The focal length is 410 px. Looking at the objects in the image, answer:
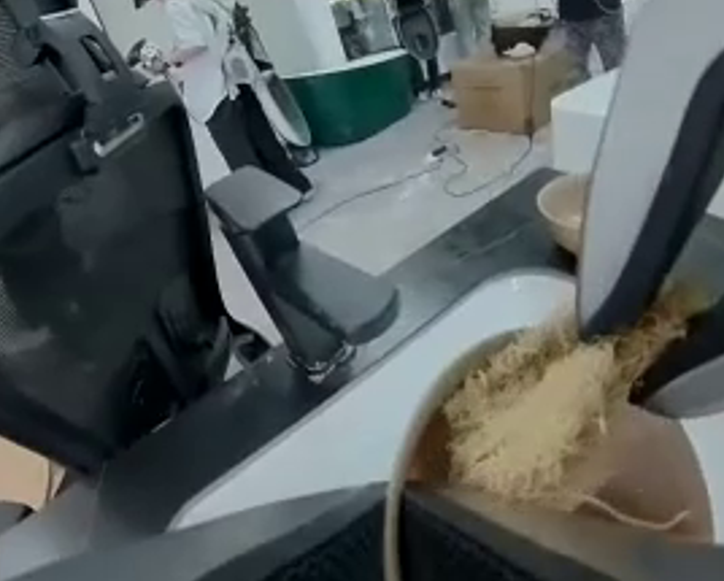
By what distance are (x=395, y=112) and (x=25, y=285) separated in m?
3.085

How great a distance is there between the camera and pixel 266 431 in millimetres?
330

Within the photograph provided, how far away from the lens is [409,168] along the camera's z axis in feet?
7.767

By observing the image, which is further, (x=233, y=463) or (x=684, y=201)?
(x=233, y=463)

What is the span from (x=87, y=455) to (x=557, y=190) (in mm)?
546

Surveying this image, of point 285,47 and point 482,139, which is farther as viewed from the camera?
point 285,47

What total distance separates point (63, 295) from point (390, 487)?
1.282ft

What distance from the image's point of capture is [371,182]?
238.0 cm

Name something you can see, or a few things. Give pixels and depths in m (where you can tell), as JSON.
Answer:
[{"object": "scrubber", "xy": [528, 412]}, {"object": "bowl", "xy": [655, 476], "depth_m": 0.117}]

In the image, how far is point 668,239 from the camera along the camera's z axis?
0.075 m

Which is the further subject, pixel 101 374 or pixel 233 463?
pixel 101 374

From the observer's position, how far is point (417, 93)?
323.7 centimetres

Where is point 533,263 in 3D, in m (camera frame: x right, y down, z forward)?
(0.169, -0.027, 0.381)

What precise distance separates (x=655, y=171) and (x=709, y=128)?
0.048 ft

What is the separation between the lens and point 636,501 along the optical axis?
0.119m

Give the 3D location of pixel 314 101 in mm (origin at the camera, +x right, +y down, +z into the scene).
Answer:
(-347, -1336, 2723)

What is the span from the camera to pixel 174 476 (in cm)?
32.0

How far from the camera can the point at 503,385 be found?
11.7 centimetres
